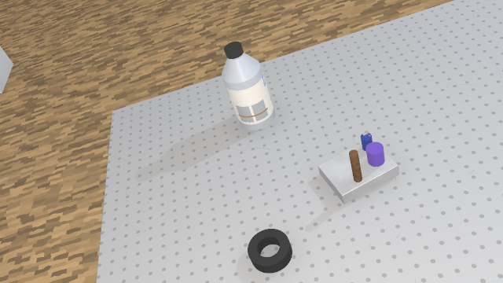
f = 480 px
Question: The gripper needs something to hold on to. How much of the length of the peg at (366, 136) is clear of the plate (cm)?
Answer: 2.4 cm

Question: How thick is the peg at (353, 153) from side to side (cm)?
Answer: 1.2 cm

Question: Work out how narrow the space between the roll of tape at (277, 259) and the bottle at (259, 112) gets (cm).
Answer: 23.1 cm

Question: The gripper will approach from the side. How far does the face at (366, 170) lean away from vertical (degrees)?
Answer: 90 deg

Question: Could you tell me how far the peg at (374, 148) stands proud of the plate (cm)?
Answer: 2.7 cm

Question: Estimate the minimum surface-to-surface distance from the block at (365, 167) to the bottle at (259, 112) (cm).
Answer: 15.7 cm

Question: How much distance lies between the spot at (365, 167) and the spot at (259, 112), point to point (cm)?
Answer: 21.8 cm

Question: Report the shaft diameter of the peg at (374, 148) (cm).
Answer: 2.5 cm

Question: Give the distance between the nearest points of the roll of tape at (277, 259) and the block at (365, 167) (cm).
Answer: 9.8 cm

